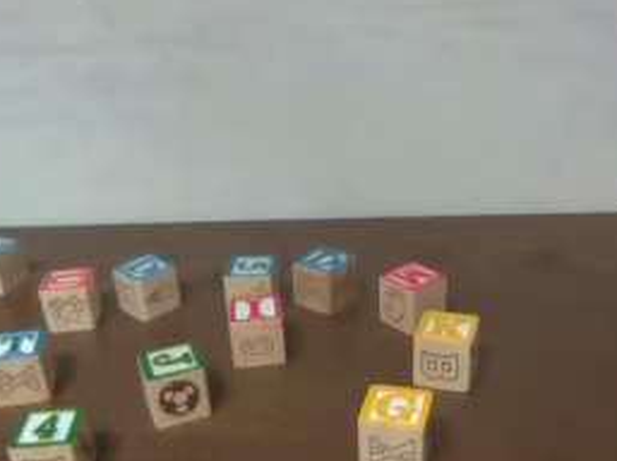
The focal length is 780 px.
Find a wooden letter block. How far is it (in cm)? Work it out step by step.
Position in the image: (394, 414)
Edges: (358, 428), (425, 434)
Apparent size = √((425 − 358)² + (434 − 428)²) = 67 px
Physical size ≈ 3.0 cm
Distance from the camera = focal length × physical size / apparent size = 780 × 3.0 / 67 = 34.9 cm
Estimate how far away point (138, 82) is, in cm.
58.2
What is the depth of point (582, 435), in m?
0.37
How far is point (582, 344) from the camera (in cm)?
44.2
